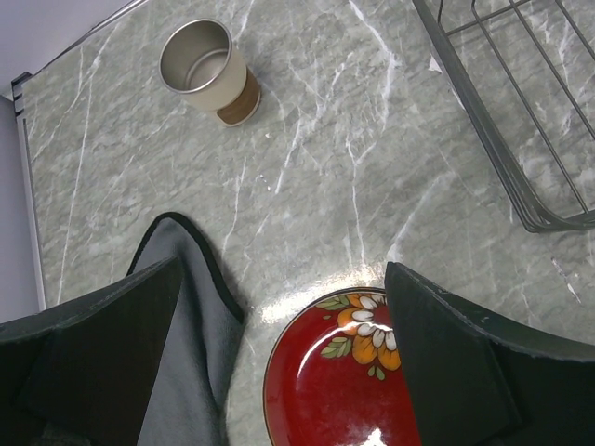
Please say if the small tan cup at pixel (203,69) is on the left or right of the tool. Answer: left
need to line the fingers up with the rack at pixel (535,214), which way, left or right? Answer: right
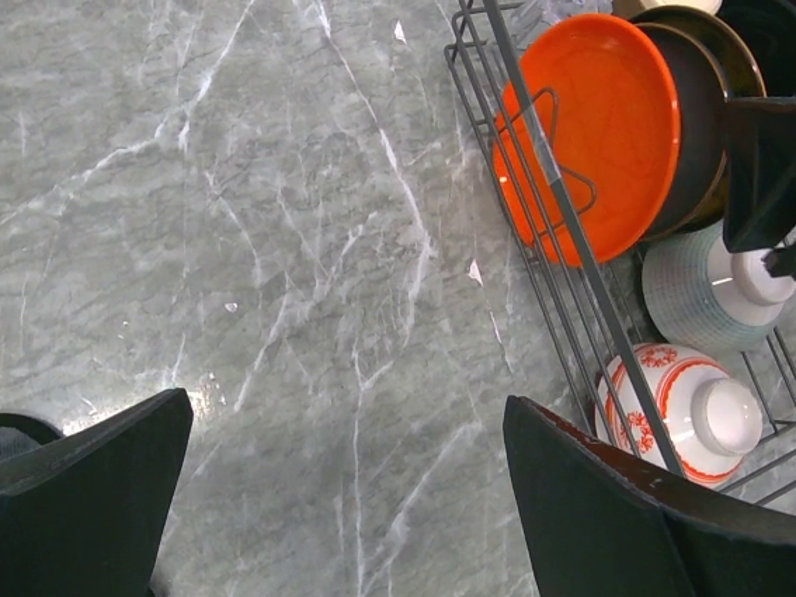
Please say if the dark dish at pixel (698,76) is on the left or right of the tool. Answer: right
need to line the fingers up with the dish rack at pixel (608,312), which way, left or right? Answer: right
